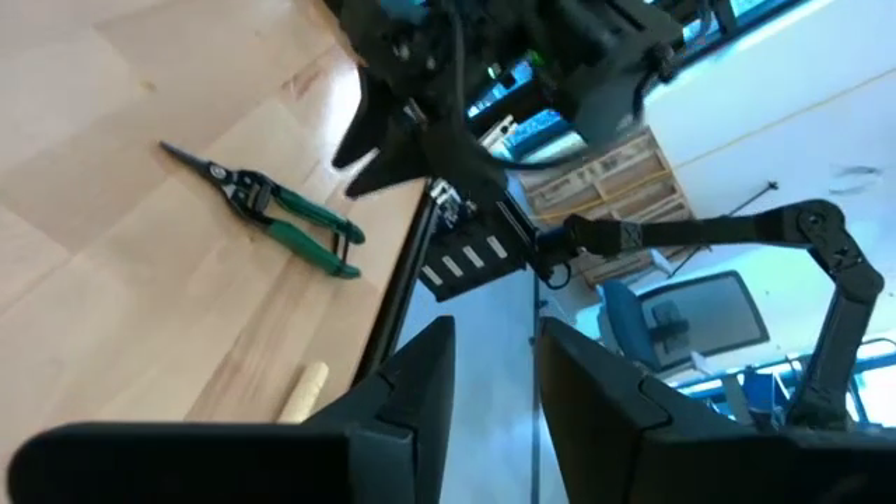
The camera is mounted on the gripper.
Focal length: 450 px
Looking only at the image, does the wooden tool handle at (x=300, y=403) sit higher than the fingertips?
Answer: No.
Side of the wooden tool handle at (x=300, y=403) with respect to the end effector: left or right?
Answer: Left, I think.
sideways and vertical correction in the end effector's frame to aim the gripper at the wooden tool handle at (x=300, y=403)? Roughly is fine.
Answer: It's 11 cm left and 14 cm down.
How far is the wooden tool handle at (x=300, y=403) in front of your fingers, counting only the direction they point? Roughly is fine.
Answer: Looks like 15 cm.
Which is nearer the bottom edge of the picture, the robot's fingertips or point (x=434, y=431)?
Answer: Point (x=434, y=431) is closer to the bottom edge than the robot's fingertips.
